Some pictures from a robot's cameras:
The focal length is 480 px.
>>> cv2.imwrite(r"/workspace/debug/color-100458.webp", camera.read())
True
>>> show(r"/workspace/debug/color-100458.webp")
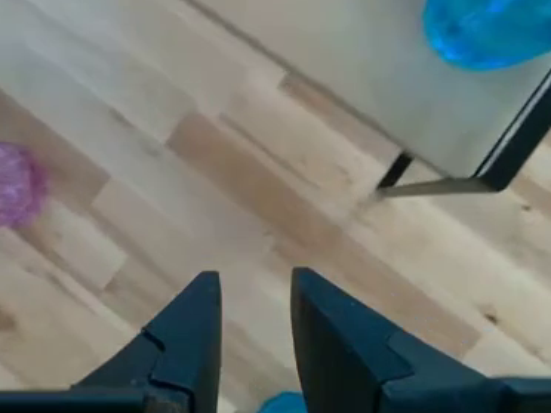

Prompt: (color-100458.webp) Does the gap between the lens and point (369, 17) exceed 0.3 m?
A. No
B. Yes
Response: A

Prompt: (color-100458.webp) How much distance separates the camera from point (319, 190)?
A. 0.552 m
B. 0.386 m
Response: B

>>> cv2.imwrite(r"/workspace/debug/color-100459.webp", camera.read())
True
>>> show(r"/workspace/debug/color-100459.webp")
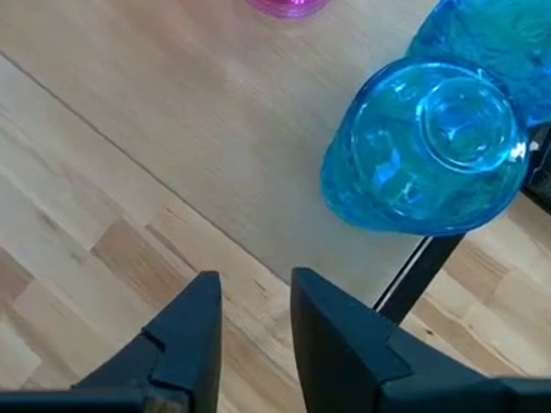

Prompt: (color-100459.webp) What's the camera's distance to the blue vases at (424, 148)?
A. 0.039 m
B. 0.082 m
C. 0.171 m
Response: C

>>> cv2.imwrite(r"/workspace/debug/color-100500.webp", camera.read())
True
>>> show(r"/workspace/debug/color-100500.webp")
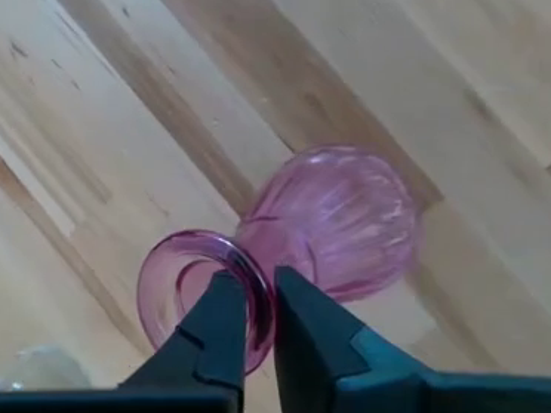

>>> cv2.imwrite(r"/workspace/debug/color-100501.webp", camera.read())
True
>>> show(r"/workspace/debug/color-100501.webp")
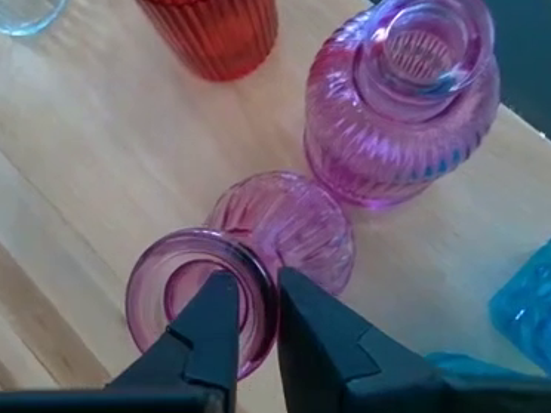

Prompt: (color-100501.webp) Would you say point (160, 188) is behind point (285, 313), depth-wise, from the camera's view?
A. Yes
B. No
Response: A

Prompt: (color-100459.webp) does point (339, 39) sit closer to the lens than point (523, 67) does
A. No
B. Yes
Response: A

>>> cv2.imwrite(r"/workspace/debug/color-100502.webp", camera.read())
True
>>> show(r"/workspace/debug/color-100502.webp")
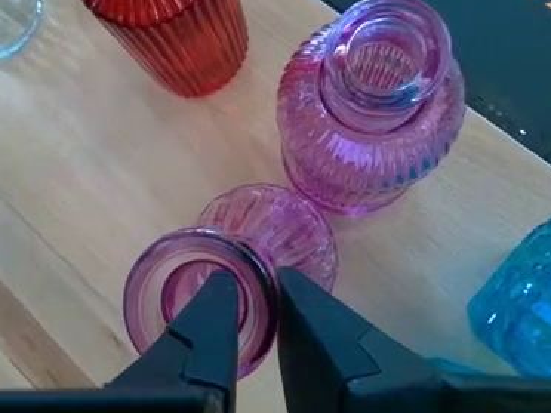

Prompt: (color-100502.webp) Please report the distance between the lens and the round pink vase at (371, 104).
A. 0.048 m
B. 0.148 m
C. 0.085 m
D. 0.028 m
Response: B

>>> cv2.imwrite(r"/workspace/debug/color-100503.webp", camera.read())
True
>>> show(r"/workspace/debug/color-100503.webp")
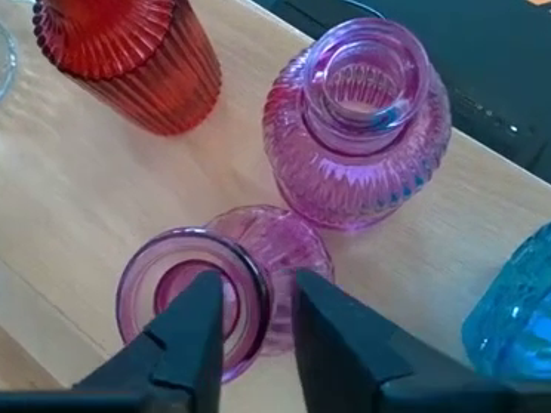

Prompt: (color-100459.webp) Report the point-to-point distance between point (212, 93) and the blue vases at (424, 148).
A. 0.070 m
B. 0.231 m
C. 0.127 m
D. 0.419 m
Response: C

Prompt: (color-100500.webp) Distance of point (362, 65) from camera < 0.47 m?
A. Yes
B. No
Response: A

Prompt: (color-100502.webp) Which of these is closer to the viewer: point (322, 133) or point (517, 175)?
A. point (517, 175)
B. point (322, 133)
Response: B

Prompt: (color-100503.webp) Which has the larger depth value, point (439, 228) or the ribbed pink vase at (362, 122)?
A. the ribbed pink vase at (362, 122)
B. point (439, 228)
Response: B

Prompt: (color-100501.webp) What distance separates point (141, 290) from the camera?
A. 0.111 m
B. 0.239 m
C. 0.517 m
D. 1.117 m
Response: A

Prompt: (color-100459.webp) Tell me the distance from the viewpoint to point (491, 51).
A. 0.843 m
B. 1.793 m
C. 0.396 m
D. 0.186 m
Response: D

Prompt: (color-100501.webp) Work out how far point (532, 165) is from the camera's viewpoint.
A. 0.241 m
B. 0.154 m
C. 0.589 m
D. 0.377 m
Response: A

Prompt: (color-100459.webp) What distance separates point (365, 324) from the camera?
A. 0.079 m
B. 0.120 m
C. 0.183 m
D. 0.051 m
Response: A

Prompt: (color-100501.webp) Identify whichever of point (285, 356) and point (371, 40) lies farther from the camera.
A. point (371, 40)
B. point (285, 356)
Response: A

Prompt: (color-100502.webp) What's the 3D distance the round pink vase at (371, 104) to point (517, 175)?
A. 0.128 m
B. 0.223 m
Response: A

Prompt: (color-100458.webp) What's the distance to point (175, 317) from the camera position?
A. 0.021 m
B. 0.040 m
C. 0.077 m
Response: C

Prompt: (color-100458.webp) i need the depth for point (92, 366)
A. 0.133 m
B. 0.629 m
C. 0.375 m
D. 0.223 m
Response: C

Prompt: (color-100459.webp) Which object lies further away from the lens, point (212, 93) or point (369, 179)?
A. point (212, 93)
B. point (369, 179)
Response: A

